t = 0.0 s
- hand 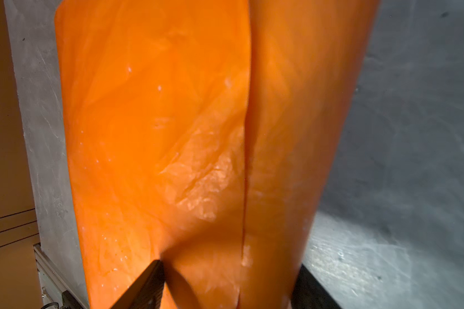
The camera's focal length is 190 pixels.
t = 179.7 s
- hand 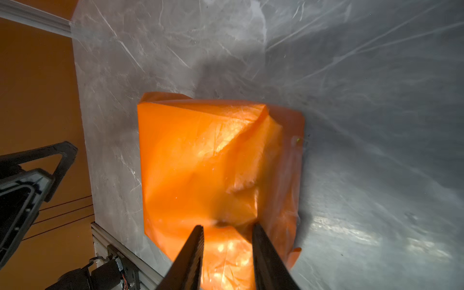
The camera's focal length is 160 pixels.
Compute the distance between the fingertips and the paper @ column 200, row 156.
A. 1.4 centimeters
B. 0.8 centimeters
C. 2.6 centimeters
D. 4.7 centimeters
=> D. 4.7 centimeters
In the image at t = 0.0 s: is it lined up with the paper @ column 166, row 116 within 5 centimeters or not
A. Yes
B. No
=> B. No
